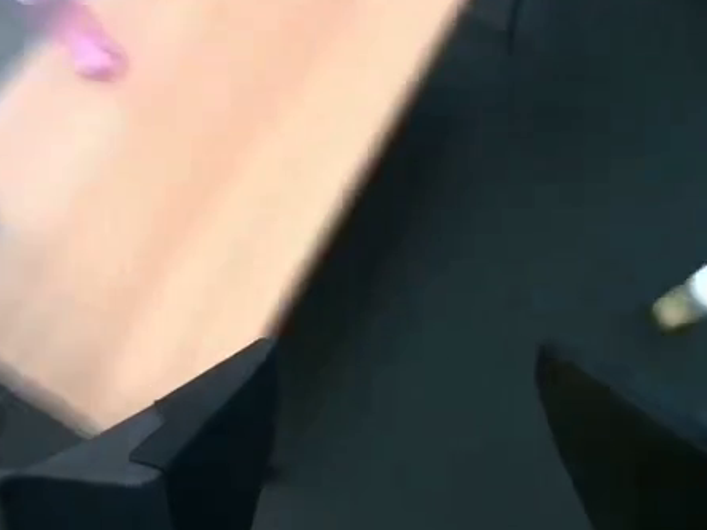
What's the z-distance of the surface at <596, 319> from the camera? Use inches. 13.7 in
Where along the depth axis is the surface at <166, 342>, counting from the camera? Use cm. 21.8 cm
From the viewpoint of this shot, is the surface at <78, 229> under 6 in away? no
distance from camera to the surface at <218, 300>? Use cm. 22.2 cm
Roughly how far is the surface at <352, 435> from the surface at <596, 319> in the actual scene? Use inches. 7.2 in
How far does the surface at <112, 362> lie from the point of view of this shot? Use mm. 217 mm
